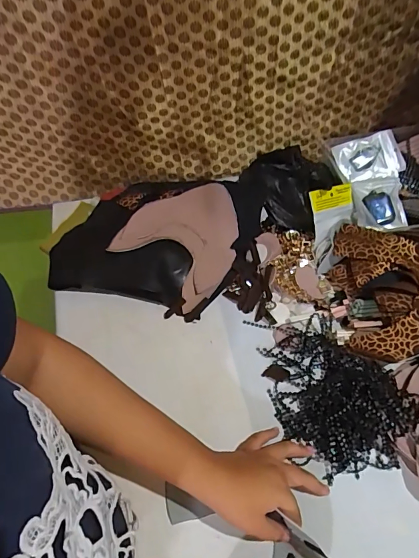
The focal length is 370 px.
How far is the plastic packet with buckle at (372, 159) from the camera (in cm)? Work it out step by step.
Endpoints: (336, 169), (400, 151)
Real size ≈ 10.5 cm
Size in the image = √((400 − 336)² + (169 − 151)²) = 66 px
Distance = focal length × real size ÷ size in the image = 370 × 10.5 ÷ 66 = 58.9 cm
